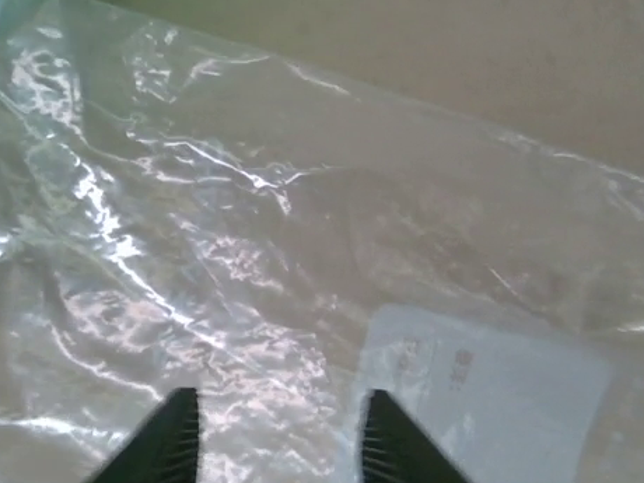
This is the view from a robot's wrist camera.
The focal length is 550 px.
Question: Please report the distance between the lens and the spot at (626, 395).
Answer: 0.194 m

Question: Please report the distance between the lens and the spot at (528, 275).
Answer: 0.202 m

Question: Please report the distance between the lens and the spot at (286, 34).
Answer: 0.226 m

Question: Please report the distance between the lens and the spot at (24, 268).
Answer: 0.253 m

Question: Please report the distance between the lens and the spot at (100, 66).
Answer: 0.247 m

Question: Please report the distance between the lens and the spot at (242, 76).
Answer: 0.230 m

